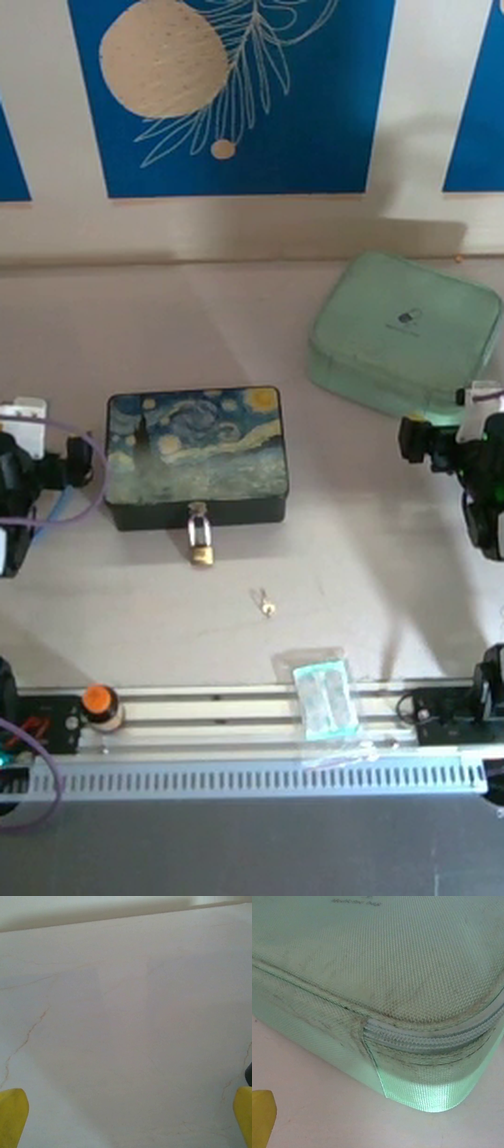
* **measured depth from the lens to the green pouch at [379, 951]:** 0.13 m.
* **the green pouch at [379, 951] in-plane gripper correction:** Left by 0.01 m, up by 0.05 m.
